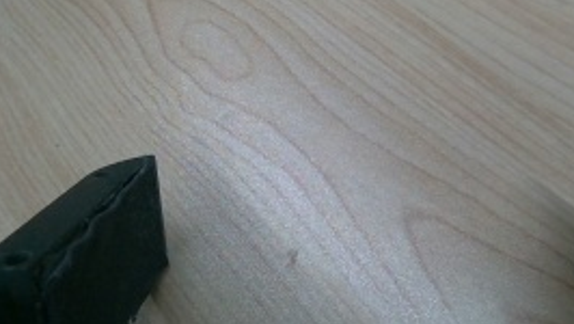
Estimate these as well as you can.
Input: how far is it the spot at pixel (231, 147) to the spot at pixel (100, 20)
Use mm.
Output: Best guess: 56 mm.
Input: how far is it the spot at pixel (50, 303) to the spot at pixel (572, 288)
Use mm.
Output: Best guess: 90 mm.
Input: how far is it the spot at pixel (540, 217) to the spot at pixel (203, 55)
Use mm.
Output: Best guess: 89 mm.
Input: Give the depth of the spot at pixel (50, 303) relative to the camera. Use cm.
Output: About 5.9 cm.
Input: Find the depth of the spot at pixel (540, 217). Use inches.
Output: I'd say 3.8 in.
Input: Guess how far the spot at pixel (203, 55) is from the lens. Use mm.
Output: Maybe 122 mm.
